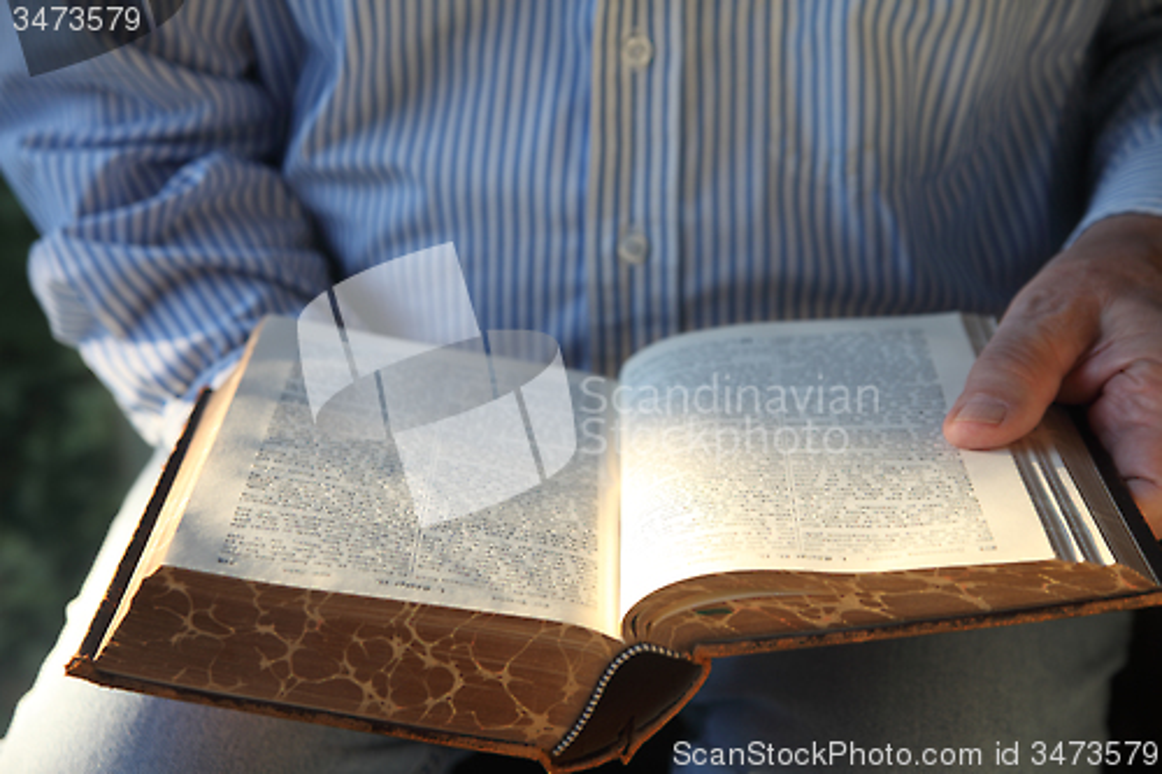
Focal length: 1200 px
the book page seen at (375, 519) range from camera (metres) ... 0.45
nearer the camera, the point at (298, 428) or the point at (703, 217) ... point at (298, 428)
true distance the book page seen at (375, 519) to the point at (238, 477) (metres) ... 0.05
measured distance the point at (703, 217) to the point at (298, 428) (metres) ... 0.24
the point at (338, 175) observed depth (metres) ... 0.64
camera range to the point at (238, 477) (metres) ... 0.44
